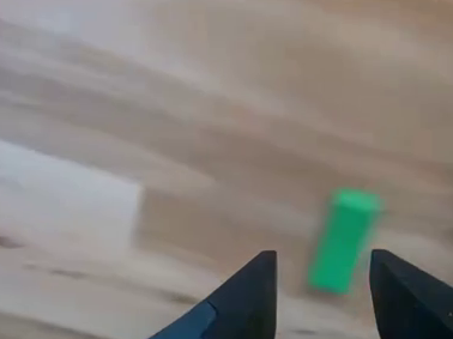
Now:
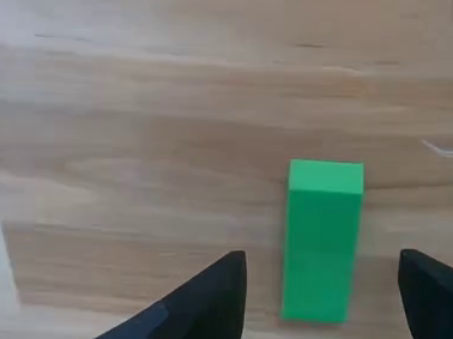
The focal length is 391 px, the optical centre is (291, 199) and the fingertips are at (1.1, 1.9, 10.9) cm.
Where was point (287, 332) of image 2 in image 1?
[308, 300]
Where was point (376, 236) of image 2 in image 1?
[375, 241]
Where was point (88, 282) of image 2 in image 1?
[189, 240]
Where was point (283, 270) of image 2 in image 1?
[314, 255]
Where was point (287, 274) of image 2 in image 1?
[316, 258]
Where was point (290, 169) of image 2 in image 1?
[335, 191]
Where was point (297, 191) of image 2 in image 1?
[334, 205]
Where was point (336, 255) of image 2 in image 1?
[351, 247]
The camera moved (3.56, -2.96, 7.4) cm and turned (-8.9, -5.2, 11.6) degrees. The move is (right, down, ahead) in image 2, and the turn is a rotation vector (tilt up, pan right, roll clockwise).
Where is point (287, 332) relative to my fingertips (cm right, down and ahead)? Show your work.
Match in image 1: (308, 300)
Lens distortion: small
Corrected for the turn = (308, 300) rotated by (8.9, 5.2, -11.6) degrees = (356, 229)
Shift in y = 229 - 332 = -103 px
Pixels from centre = 229 - 199 = 30 px
Depth = (focal length * move down - pixels from centre * move ahead) / shift = (391 * (-2.96) - 30 * 7.4) / (-103) = (-1157.36 - 222) / (-103) = -1379.36 / (-103) = 13.4 cm
Right of the camera = (x - centre x) * depth / focal length = (287 - 291) * 13.4 / 391 = -0.1 cm
Down from the camera = (y - centre y) * depth / focal length = (332 - 199) * 13.4 / 391 = 4.6 cm
Offset = (right, down, depth) - fingertips = (-0.1, 4.6, 13.4) - (1.1, 1.9, 10.9) = (-1.2, 2.7, 2.5) cm
Would closing now pinch that exact spot? no
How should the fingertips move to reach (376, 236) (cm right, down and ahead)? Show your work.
Match in image 1: (375, 241)
Lens distortion: small
Corrected for the turn = (375, 241) rotated by (8.9, 5.2, -11.6) degrees = (413, 159)
Shift in y = 159 - 236 = -77 px
Pixels from centre = 159 - 199 = -40 px
Depth = (focal length * move down - pixels from centre * move ahead) / shift = (391 * (-2.96) - (-40) * 7.4) / (-77) = (-1157.36 - (-296)) / (-77) = -861.36 / (-77) = 11.2 cm
Right of the camera = (x - centre x) * depth / focal length = (376 - 291) * 11.2 / 391 = 2.4 cm
Down from the camera = (y - centre y) * depth / focal length = (236 - 199) * 11.2 / 391 = 1.1 cm
Offset = (right, down, depth) - fingertips = (2.4, 1.1, 11.2) - (1.1, 1.9, 10.9) = (1.3, -0.8, 0.3) cm
Would closing now pinch that exact spot? maybe
